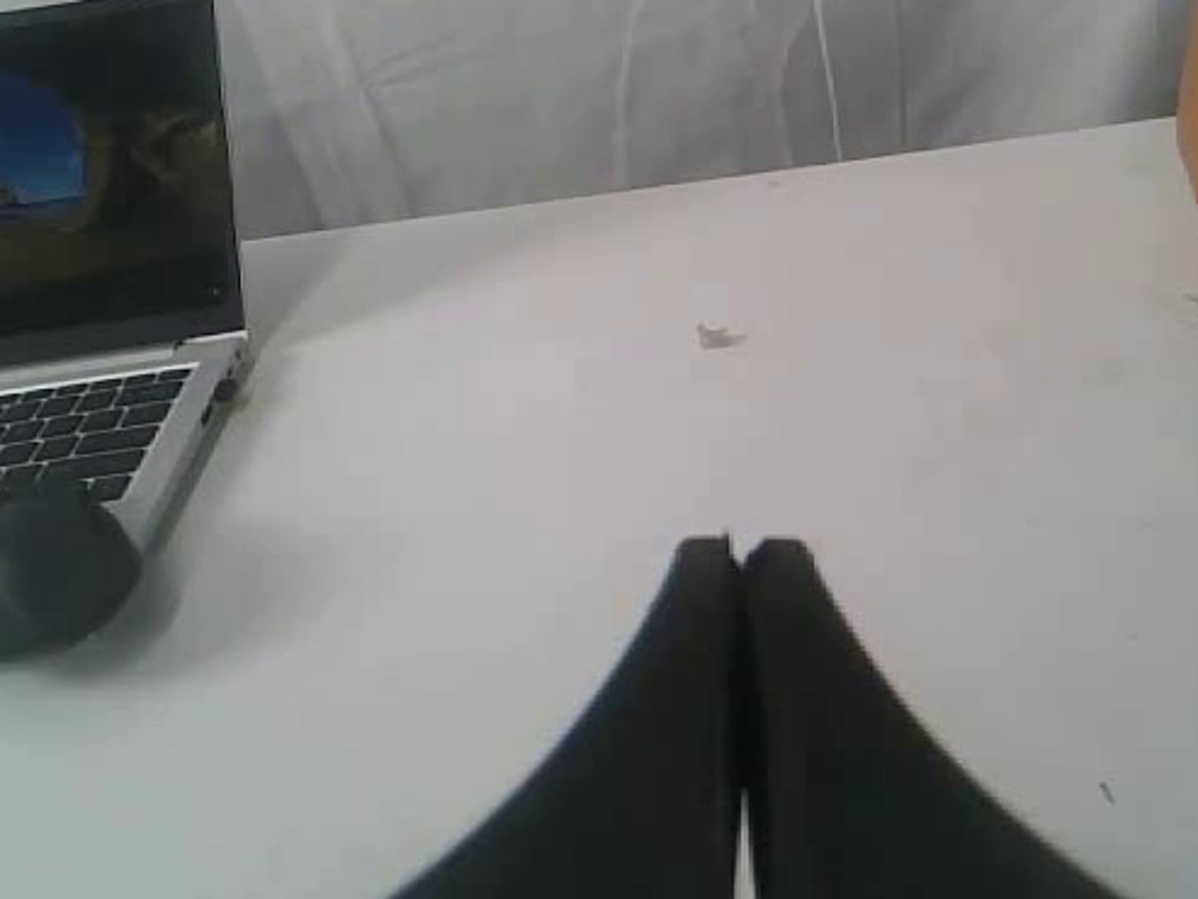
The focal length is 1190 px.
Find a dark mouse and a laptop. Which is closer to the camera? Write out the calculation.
Dark mouse: pixel (25, 564), depth ≈ 44.0 cm
Laptop: pixel (86, 241), depth ≈ 63.4 cm
Depths: 44.0 < 63.4
Closer to the camera: dark mouse
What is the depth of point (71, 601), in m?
0.445
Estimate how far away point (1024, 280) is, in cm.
60.8
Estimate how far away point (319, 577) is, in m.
0.479
